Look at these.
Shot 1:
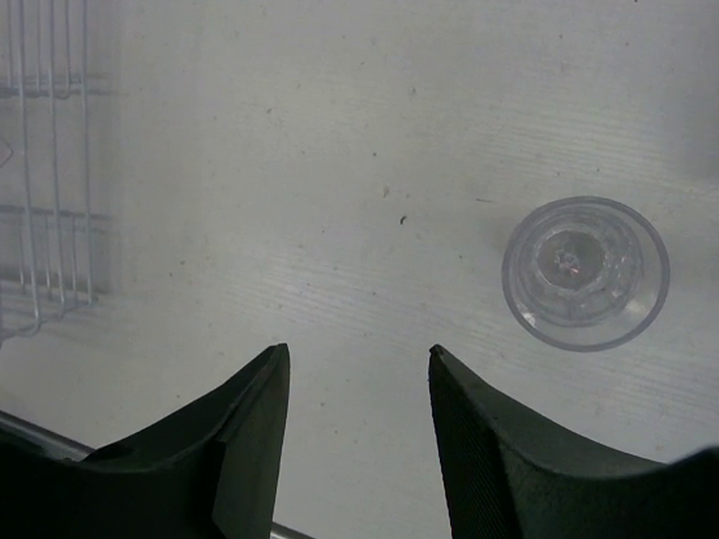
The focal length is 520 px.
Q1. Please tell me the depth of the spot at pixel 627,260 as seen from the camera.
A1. about 295 mm

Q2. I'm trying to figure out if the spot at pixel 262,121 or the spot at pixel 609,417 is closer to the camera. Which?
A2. the spot at pixel 609,417

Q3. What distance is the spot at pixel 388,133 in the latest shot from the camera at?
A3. about 331 mm

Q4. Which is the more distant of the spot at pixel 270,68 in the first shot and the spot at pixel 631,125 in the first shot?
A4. the spot at pixel 270,68 in the first shot

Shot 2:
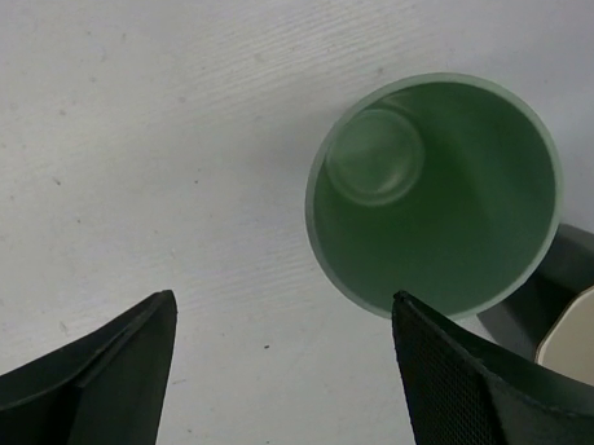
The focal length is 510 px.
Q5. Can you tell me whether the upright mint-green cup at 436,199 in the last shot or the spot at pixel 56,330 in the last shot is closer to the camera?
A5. the upright mint-green cup at 436,199 in the last shot

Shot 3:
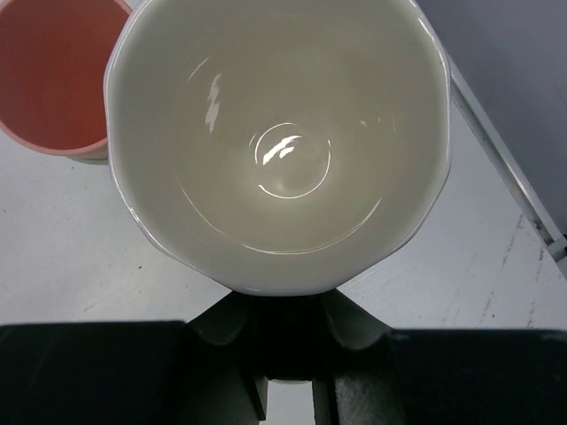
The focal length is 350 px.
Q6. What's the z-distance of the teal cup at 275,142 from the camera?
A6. about 127 mm

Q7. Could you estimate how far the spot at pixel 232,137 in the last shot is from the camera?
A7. about 121 mm

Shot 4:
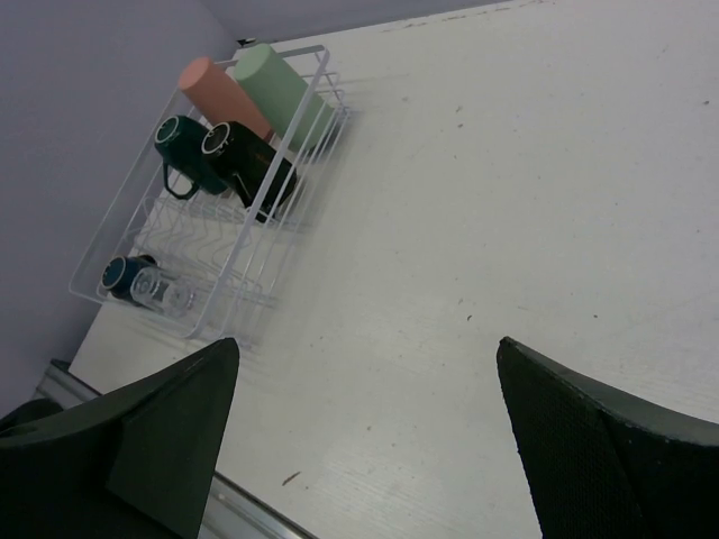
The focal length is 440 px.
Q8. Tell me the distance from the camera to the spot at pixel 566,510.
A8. about 97 mm

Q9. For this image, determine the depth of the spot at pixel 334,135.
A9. about 651 mm

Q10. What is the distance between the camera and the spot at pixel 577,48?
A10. about 506 mm

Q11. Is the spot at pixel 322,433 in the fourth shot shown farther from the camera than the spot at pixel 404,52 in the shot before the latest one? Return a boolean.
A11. true

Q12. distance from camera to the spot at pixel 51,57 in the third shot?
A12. about 194 mm

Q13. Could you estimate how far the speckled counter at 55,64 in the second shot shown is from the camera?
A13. about 280 mm

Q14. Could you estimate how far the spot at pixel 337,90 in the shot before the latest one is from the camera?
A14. about 111 mm

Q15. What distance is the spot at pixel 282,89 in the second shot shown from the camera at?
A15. about 285 mm

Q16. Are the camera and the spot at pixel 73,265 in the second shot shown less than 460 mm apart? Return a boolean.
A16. true

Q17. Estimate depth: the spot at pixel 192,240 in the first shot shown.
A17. about 392 mm

